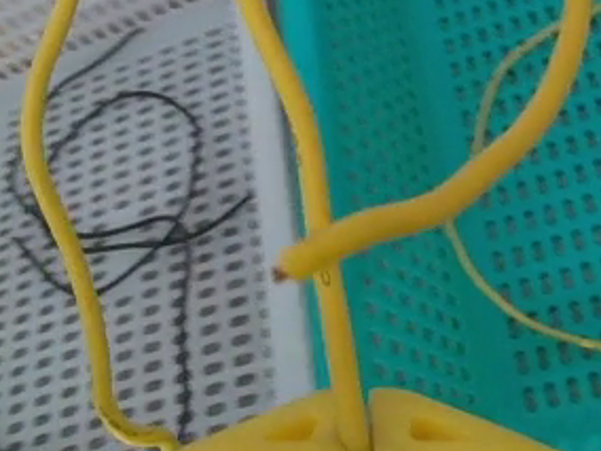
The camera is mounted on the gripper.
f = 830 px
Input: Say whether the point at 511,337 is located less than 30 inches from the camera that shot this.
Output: yes
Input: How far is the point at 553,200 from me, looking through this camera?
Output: roughly 14.3 inches
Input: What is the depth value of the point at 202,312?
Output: roughly 16.4 inches
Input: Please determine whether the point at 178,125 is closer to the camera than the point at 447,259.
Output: no
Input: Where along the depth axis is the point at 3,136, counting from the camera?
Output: roughly 20.6 inches
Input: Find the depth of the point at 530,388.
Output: roughly 13.3 inches
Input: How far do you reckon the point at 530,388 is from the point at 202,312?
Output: roughly 6.4 inches
